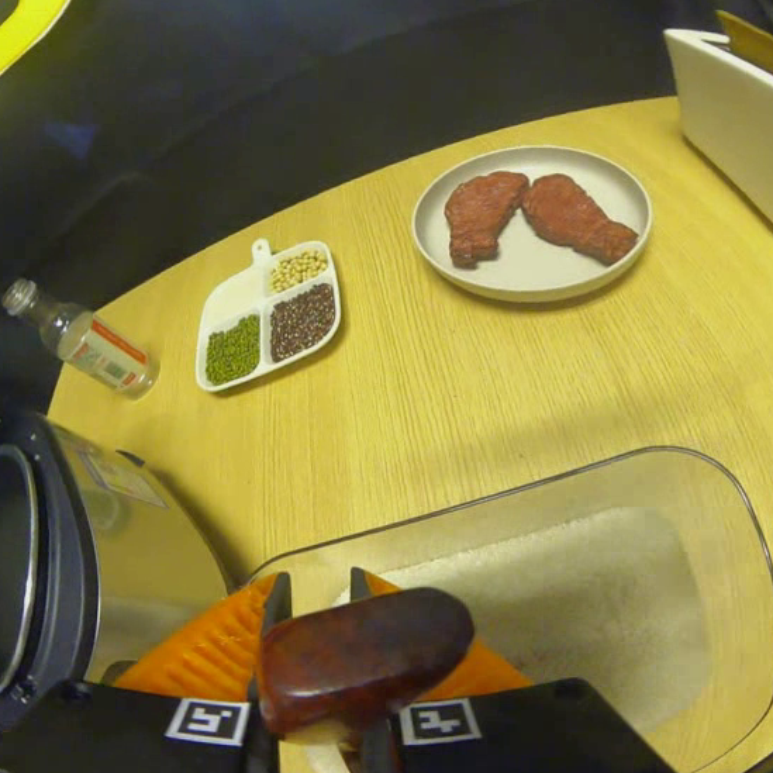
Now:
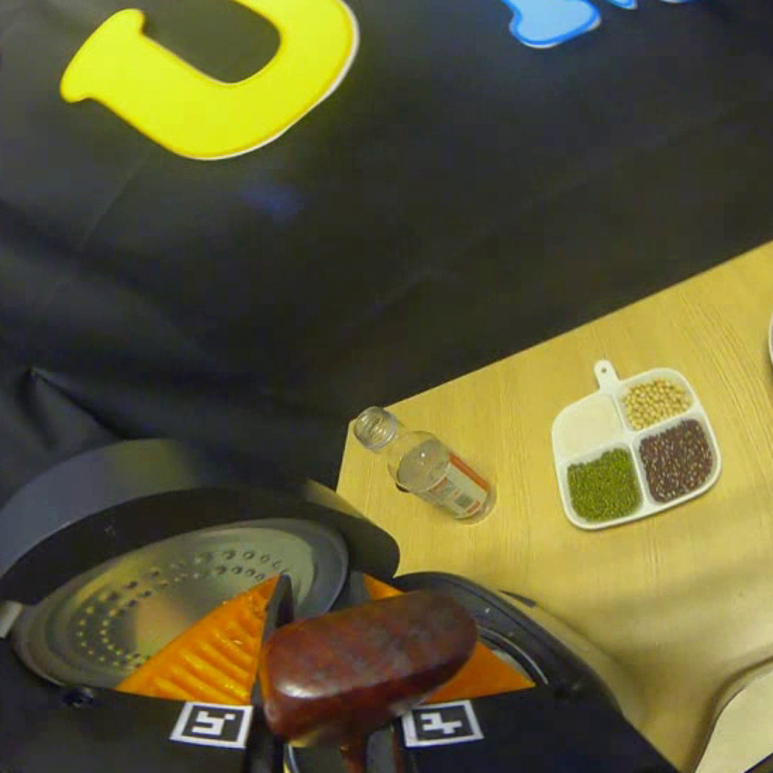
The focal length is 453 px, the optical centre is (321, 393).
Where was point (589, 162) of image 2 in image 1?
[261, 65]
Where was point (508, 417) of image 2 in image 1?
[186, 301]
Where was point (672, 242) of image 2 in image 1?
[364, 135]
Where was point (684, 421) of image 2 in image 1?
[316, 285]
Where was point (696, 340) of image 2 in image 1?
[362, 216]
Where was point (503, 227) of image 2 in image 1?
[175, 129]
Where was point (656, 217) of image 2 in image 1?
[342, 111]
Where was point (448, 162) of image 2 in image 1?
[125, 79]
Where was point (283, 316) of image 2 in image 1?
[3, 224]
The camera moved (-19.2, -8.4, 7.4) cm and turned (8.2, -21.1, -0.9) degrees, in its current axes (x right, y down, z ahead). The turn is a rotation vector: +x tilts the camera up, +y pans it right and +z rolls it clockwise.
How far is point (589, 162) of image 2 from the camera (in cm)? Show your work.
Same point in image 1: (261, 65)
Lens distortion: too large to triangulate
Depth ≈ 35.0 cm
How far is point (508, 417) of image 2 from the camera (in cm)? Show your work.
Same point in image 1: (186, 301)
Lens distortion: too large to triangulate
Depth ≈ 52.0 cm
